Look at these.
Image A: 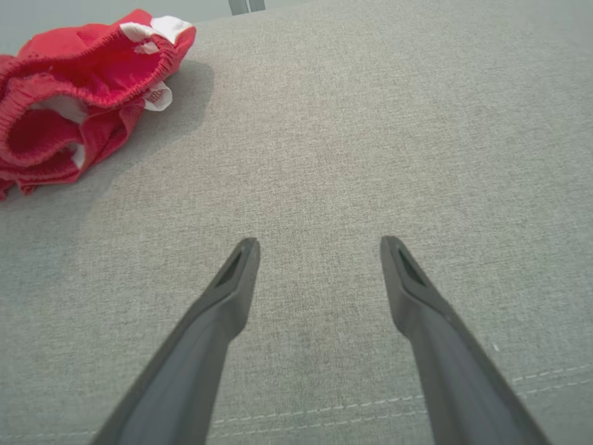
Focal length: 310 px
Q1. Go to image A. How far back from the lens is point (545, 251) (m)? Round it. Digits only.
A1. 0.16

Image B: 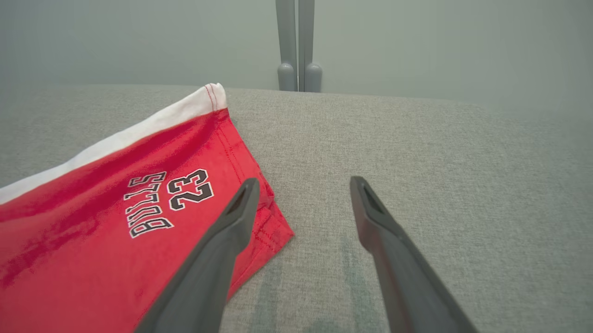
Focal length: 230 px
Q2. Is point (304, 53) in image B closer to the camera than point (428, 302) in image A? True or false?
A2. false

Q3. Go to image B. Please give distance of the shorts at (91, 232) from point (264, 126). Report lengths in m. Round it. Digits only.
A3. 0.17

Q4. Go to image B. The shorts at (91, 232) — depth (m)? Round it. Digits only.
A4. 0.16

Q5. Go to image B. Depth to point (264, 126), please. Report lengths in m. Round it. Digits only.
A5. 0.24

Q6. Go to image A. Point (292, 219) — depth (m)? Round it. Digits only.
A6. 0.18

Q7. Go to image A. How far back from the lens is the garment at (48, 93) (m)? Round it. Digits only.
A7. 0.17

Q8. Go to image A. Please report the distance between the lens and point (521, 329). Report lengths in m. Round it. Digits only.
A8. 0.14

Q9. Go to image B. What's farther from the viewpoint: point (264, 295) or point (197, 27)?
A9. point (197, 27)

